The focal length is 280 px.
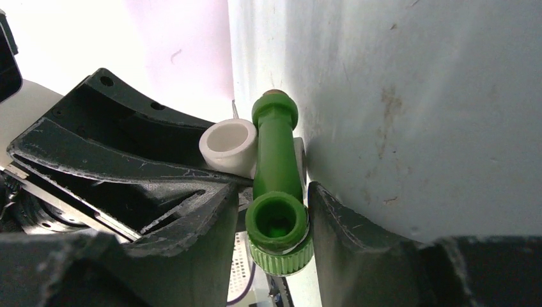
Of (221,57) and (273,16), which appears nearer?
(273,16)

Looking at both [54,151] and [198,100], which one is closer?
[54,151]

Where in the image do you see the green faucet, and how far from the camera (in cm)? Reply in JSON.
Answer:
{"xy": [276, 154], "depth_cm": 13.1}

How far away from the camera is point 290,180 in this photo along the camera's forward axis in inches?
4.77

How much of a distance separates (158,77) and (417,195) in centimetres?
61.5

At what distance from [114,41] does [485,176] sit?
0.630 meters

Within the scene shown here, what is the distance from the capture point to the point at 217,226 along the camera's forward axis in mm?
101

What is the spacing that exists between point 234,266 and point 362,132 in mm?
808

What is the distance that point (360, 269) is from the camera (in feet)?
0.191

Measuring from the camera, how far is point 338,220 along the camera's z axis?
9.1cm

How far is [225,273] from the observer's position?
0.115 metres

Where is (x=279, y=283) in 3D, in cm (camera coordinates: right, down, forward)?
(0.8, 16.6, 35.2)

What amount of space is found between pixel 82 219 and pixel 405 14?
187 millimetres

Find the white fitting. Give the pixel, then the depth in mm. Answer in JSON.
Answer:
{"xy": [227, 147], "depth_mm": 162}

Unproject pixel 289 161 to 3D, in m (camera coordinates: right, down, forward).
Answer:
(0.007, 0.004, 0.129)

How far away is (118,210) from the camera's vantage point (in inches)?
6.04

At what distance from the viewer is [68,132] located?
13.8 centimetres

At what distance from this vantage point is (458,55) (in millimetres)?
64

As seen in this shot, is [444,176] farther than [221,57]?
No
